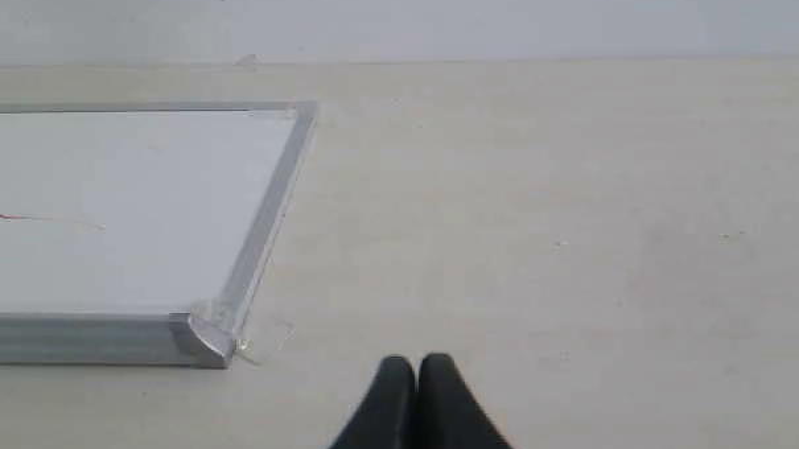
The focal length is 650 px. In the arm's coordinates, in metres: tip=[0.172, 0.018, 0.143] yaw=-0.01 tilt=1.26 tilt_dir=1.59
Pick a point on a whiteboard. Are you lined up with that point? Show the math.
Whiteboard: pixel (134, 202)
Where the gripper would land if it went straight down: below the picture
Gap right in the picture ≈ -0.219 m
Gap up in the picture ≈ 0.311 m
Picture right, in the arm's axes = (cos(yaw), sin(yaw)) = (cos(-0.01), sin(-0.01)) = (1.000, -0.010)
Picture up, in the arm's axes = (-sin(yaw), cos(yaw)) = (0.010, 1.000)
Move = gap right · picture right + gap up · picture up = -0.219 · (1.000, -0.010) + 0.311 · (0.010, 1.000) = (-0.216, 0.313) m
Target = tip + move = (0.172, 0.018) + (-0.216, 0.313) = (-0.044, 0.331) m
Distance to move = √((-0.216)² + 0.313²) = 0.380 m
Lined up (within 0.02 m)? 0.380 ≥ 0.02, so no
